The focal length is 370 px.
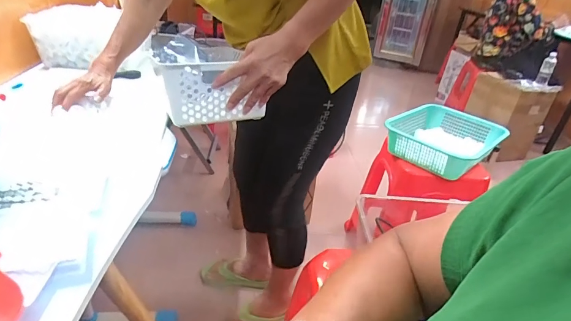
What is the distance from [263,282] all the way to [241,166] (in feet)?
1.791

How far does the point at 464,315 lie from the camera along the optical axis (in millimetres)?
210

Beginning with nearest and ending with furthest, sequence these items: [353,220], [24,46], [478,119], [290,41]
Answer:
[290,41] → [24,46] → [478,119] → [353,220]

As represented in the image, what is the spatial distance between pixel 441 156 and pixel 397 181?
0.482 ft

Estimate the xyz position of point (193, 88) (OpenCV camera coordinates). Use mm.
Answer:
(-156, -123, 625)

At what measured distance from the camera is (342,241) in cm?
153.5

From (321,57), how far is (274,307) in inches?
28.20

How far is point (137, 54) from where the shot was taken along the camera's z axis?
3.738 ft

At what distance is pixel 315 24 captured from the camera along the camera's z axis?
678 mm

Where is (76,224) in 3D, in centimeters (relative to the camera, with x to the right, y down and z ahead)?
(-24.9, 7.6, 43.8)

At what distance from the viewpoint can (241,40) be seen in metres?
0.779

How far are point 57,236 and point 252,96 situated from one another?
37.6cm

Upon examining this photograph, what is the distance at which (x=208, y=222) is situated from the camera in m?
1.555

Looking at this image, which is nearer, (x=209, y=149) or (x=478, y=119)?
(x=478, y=119)

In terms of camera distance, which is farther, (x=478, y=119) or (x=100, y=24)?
(x=478, y=119)

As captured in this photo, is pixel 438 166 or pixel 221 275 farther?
pixel 221 275

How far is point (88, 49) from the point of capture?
104.7 cm

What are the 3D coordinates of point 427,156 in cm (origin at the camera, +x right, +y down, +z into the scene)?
(43.6, -1.2, 112.3)

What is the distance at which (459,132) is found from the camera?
1.387 m

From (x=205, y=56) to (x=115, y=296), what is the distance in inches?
21.22

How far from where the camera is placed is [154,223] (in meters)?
1.475

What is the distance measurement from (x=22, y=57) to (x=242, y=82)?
81.0cm

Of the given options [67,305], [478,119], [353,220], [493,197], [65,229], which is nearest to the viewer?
[493,197]
